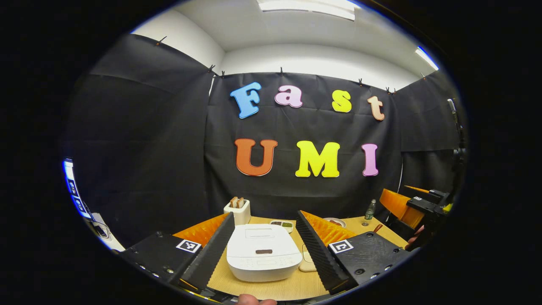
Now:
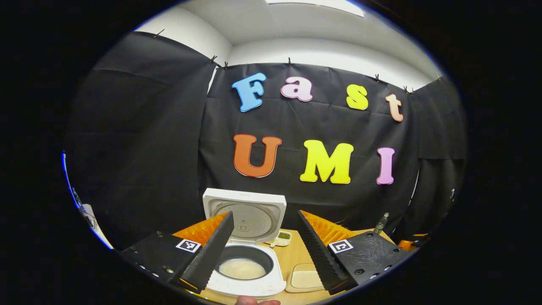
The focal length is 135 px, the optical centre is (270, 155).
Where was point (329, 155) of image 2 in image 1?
[319, 153]
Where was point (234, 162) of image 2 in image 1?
[237, 163]
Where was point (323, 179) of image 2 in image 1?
[315, 174]
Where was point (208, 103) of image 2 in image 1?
[209, 110]
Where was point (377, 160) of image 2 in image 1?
[362, 155]
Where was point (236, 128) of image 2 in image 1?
[236, 134]
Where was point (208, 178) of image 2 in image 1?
[214, 179]
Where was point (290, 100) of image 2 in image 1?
[283, 106]
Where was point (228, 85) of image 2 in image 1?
[227, 94]
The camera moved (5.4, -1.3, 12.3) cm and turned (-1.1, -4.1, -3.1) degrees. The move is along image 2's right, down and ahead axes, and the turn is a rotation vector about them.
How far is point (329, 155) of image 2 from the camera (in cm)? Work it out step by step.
Match in image 1: (319, 153)
Lens distortion: small
With the camera's turn undone = (319, 153) rotated by (1.1, 4.1, 3.1) degrees = (330, 153)
Shift in y = 153 - 155 = -2 px, too small to triangulate
Estimated depth ≈ 76.6 cm
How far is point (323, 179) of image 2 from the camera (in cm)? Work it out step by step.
Match in image 1: (315, 174)
Lens distortion: small
With the camera's turn undone = (315, 174) rotated by (1.1, 4.1, 3.1) degrees = (325, 175)
Shift in y = 175 - 179 = -4 px, too small to triangulate
Estimated depth ≈ 76.6 cm
